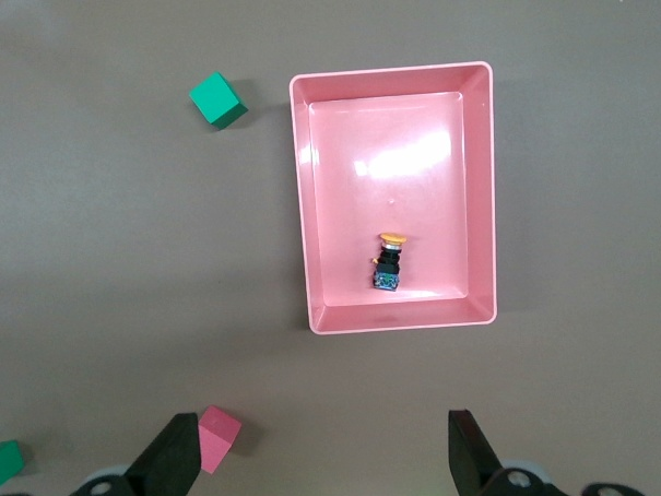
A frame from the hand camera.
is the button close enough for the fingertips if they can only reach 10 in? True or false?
False
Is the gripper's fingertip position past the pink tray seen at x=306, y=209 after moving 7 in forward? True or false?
False
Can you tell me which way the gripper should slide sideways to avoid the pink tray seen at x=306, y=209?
right
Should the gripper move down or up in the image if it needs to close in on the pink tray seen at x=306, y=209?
up
